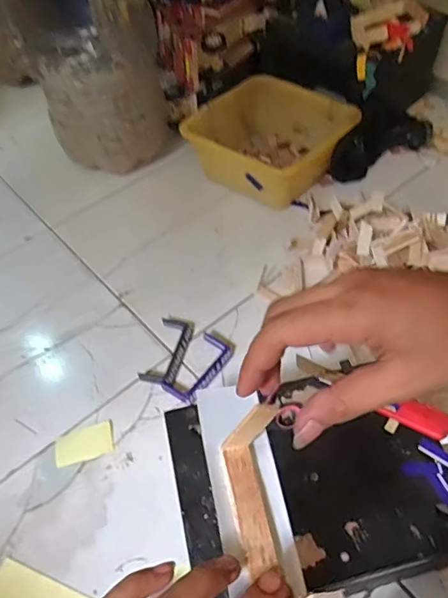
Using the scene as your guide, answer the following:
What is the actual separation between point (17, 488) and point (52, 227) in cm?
49.5

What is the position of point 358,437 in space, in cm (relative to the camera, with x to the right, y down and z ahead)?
(14.3, 14.7, 50.4)

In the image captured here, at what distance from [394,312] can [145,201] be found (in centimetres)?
94.6

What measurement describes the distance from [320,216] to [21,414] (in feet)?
1.946

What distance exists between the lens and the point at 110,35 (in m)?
0.790

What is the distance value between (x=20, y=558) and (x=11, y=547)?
21mm

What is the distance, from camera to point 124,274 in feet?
2.755

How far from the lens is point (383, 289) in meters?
0.239

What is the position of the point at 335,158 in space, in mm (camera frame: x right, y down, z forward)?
(215, -271, 922)

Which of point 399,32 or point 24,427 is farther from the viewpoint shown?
point 399,32

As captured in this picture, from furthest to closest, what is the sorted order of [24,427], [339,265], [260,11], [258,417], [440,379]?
[260,11], [339,265], [24,427], [258,417], [440,379]

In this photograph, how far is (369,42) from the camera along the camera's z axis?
85.7 centimetres

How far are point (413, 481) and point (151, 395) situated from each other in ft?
1.194

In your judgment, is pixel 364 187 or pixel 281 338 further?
pixel 364 187

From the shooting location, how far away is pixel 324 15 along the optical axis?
93.0 centimetres

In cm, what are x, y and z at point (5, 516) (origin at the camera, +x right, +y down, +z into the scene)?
(-27.6, 27.4, 60.3)

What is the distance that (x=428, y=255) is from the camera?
0.681 metres

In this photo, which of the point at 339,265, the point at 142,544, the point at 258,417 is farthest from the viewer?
the point at 339,265

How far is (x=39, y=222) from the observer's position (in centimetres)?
93.1

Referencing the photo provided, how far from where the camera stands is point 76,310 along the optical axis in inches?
31.31

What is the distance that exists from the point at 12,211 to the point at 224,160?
1.439 feet

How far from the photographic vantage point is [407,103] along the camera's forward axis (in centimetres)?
105.4

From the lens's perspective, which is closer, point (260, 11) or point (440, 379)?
point (440, 379)
